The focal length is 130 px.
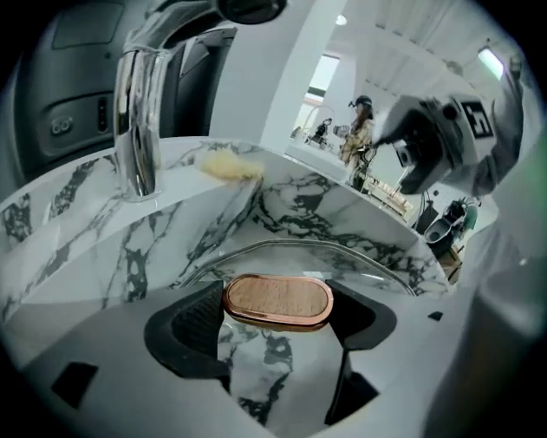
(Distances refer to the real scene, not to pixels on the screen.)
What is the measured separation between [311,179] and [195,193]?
182mm

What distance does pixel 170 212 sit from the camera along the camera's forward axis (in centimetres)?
11.1

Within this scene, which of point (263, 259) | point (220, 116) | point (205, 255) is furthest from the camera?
point (220, 116)

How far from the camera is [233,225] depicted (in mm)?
256

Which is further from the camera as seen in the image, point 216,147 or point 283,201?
point 283,201

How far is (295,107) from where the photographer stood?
39.2 centimetres

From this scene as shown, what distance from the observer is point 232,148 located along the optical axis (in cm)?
24.5

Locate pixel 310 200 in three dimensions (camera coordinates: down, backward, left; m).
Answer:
(-0.034, -0.238, -0.070)

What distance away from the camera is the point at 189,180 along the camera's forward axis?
14.9 cm

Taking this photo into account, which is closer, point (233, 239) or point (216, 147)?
point (216, 147)

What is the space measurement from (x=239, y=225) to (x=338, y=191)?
0.688 feet

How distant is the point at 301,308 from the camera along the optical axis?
0.084 meters

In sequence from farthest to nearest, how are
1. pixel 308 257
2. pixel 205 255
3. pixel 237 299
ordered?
pixel 308 257 > pixel 205 255 > pixel 237 299

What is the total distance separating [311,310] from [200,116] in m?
0.787

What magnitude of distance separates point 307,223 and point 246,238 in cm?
13.3

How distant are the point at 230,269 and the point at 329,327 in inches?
7.83

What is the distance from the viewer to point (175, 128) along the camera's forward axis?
0.394 m

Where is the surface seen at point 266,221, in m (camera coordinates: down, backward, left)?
(0.006, -0.311, 0.017)

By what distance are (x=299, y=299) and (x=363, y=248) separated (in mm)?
209

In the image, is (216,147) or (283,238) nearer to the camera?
(216,147)

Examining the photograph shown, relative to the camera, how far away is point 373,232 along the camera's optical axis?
0.204m

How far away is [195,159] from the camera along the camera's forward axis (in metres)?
0.184

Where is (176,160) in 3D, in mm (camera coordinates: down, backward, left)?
(-87, -156, 142)
